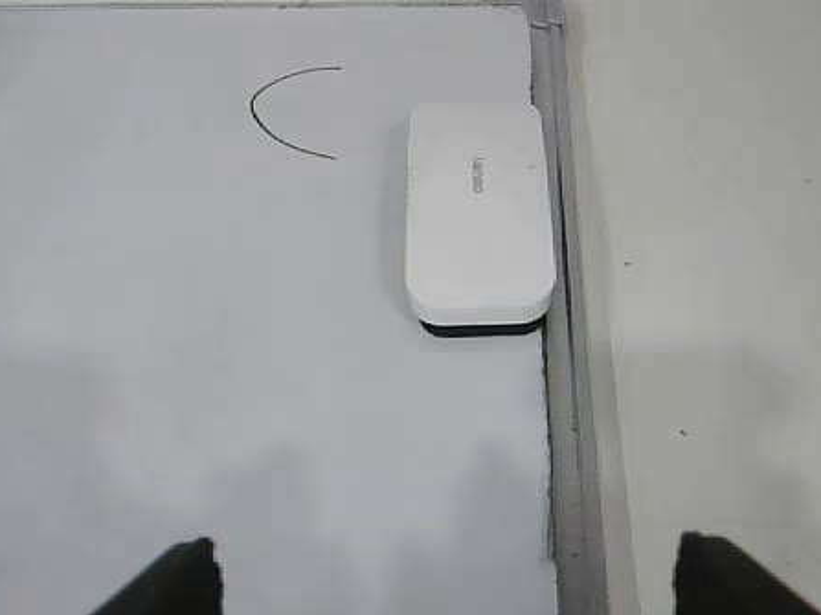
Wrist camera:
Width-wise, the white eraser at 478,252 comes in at 2.4 inches.
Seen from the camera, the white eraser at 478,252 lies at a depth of 14.4 inches.
